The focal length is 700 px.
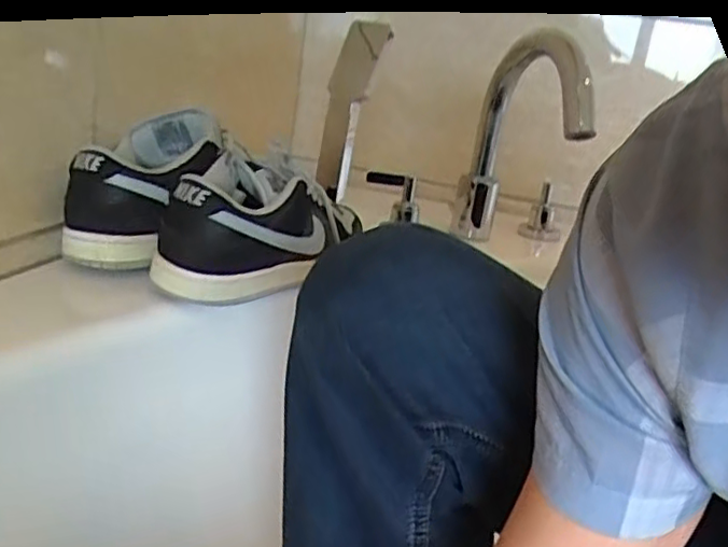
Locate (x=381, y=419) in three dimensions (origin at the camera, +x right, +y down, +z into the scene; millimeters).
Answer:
(10, 82, 391)

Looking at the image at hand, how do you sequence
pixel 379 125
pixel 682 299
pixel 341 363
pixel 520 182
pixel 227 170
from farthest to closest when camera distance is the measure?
pixel 520 182
pixel 379 125
pixel 227 170
pixel 341 363
pixel 682 299

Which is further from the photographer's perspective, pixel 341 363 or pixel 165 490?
pixel 165 490

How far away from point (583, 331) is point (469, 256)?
4.87 inches

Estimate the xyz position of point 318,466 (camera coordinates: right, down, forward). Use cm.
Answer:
(-2.8, 11.8, 42.4)

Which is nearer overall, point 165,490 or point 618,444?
point 618,444

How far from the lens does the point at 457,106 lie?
1160mm

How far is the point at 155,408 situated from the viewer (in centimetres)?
50.6

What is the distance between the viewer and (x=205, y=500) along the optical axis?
1.908 ft

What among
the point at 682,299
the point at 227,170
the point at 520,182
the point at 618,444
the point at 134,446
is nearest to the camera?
the point at 682,299

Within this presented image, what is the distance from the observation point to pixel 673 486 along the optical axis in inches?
10.84

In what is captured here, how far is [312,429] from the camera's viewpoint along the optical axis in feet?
1.373

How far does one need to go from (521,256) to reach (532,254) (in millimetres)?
16

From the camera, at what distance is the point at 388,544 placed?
0.423 m

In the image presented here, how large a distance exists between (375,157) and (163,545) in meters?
0.642

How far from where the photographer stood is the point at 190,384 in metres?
0.526

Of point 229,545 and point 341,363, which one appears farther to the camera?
point 229,545

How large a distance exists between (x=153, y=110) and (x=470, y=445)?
0.422 meters

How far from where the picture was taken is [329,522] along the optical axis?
0.434m

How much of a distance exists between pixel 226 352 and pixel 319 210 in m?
0.152

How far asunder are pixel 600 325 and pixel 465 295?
0.118m

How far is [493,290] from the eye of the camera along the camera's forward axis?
1.286 ft

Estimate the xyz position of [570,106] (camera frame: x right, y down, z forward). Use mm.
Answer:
(207, -168, 697)
